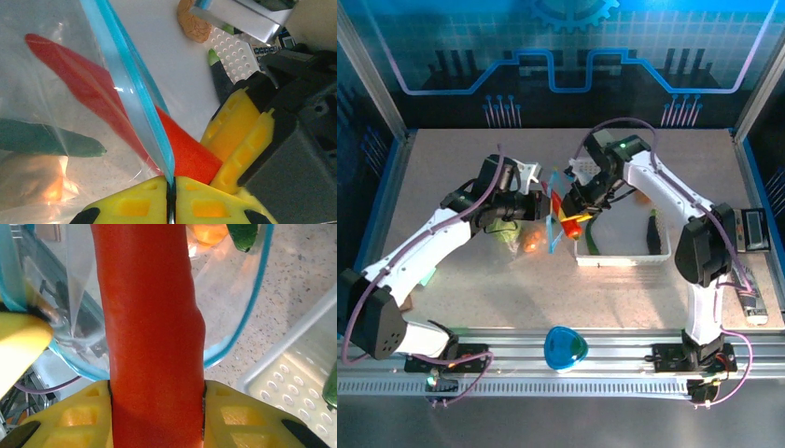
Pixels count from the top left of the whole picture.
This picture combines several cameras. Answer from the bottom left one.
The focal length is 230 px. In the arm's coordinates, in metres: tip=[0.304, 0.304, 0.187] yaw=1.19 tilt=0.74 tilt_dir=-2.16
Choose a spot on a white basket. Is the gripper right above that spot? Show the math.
White basket: pixel (295, 372)
Going straight down, the gripper lands at: (282, 303)
Offset right in the picture ≈ 0.022 m
Offset up in the picture ≈ -0.069 m
Picture right, in the arm's axes = (cos(yaw), sin(yaw)) = (cos(1.19), sin(1.19)) = (0.372, 0.928)
Picture up, in the arm's axes = (-sin(yaw), cos(yaw)) = (-0.928, 0.372)
Move = offset right × picture right + offset up × picture up = 0.022 × (0.372, 0.928) + (-0.069) × (-0.928, 0.372) = (0.072, -0.005) m
Target = tip + move = (0.304, 0.304) + (0.072, -0.005) = (0.376, 0.299) m
Length of the move = √(0.072² + (-0.005)²) = 0.072 m
Lined up (within 0.02 m)? 0.072 ≥ 0.02, so no
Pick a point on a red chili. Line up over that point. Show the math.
Red chili: pixel (144, 286)
Going straight down, the gripper lands at: (282, 303)
Offset right in the picture ≈ 0.007 m (measured parallel to the ground, though from here the point appears left of the landing spot)
Offset up in the picture ≈ 0.048 m
Picture right, in the arm's axes = (cos(yaw), sin(yaw)) = (cos(1.19), sin(1.19)) = (0.372, 0.928)
Picture up, in the arm's axes = (-sin(yaw), cos(yaw)) = (-0.928, 0.372)
Move = offset right × picture right + offset up × picture up = 0.007 × (0.372, 0.928) + 0.048 × (-0.928, 0.372) = (-0.042, 0.024) m
Target = tip + move = (0.304, 0.304) + (-0.042, 0.024) = (0.262, 0.328) m
Length of the move = √((-0.042)² + 0.024²) = 0.048 m
Lined up before the move (within 0.02 m)? 0.048 ≥ 0.02, so no
